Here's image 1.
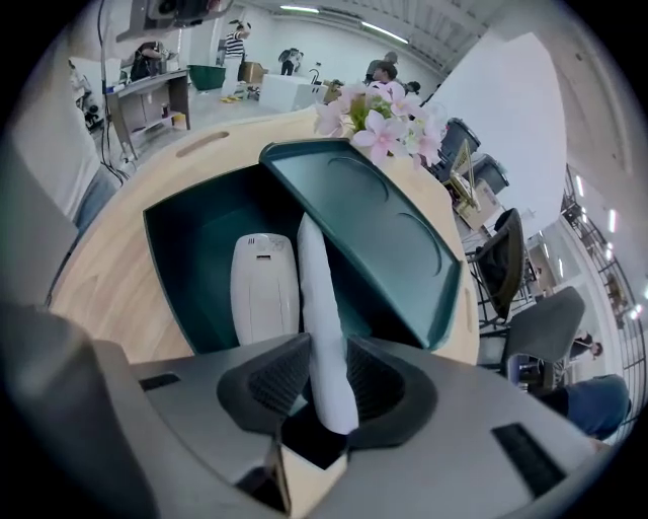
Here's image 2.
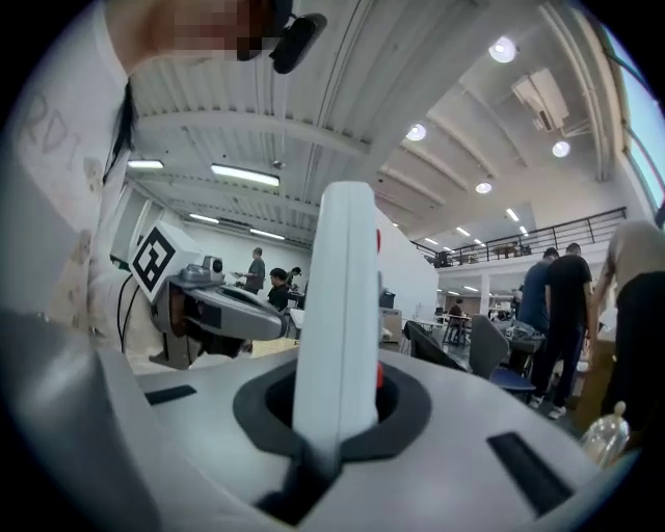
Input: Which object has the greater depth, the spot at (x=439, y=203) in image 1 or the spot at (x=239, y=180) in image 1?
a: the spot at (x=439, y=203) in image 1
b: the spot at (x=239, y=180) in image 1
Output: a: the spot at (x=439, y=203) in image 1
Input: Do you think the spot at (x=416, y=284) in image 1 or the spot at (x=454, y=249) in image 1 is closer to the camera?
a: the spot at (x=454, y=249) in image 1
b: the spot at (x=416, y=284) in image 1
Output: b: the spot at (x=416, y=284) in image 1
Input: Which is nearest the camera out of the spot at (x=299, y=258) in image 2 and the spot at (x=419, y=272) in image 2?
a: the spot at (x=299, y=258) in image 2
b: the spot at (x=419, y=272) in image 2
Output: b: the spot at (x=419, y=272) in image 2
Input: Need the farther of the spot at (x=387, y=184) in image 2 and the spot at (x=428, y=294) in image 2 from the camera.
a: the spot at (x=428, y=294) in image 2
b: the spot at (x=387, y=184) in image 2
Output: b: the spot at (x=387, y=184) in image 2
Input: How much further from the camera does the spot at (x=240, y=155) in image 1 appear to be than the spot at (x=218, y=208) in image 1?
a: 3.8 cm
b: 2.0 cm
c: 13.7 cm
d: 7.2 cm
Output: d: 7.2 cm
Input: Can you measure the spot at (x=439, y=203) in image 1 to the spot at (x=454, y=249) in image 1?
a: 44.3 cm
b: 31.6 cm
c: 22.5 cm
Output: c: 22.5 cm
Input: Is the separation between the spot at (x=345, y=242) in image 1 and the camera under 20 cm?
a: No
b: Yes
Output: b: Yes
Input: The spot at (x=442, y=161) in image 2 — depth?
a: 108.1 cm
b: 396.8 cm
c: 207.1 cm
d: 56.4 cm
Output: b: 396.8 cm
